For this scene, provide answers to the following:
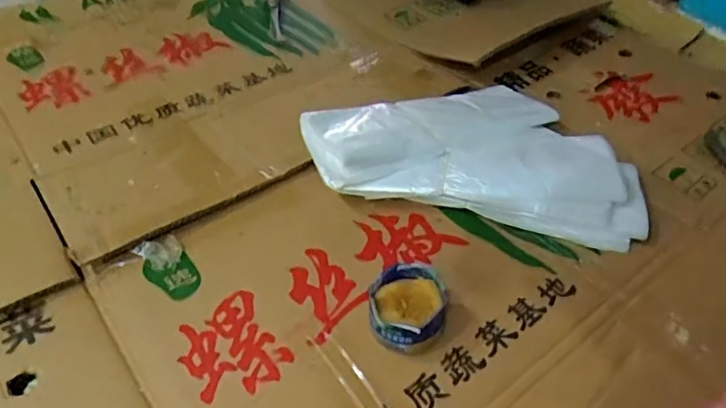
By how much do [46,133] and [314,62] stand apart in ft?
1.220

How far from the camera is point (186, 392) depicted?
48.8cm

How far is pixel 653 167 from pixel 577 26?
313 millimetres

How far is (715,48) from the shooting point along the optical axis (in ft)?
3.037

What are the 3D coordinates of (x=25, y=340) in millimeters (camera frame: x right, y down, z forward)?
(-306, 124, 531)

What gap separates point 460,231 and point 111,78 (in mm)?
567

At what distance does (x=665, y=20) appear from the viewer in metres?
0.920

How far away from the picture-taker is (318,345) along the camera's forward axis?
1.680 ft

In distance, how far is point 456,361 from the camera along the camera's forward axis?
1.622ft

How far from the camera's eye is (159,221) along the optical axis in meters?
0.616

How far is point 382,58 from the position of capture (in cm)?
79.3

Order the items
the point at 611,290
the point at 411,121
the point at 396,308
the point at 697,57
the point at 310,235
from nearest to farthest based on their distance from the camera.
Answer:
the point at 396,308, the point at 611,290, the point at 310,235, the point at 411,121, the point at 697,57

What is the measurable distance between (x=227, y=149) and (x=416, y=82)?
11.57 inches

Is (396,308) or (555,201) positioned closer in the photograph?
(396,308)

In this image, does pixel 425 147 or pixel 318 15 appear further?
pixel 318 15

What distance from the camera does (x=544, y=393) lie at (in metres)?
0.471

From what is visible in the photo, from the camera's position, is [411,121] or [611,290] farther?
[411,121]

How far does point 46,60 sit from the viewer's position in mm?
878

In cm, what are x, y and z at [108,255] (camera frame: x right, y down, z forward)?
(-26.0, 5.2, 59.4)

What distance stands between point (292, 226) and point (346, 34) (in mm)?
435

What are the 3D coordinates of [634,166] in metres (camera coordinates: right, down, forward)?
(0.339, -0.046, 0.676)

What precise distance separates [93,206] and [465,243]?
40.5 cm

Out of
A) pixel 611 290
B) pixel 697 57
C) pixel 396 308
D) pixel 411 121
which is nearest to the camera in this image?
pixel 396 308
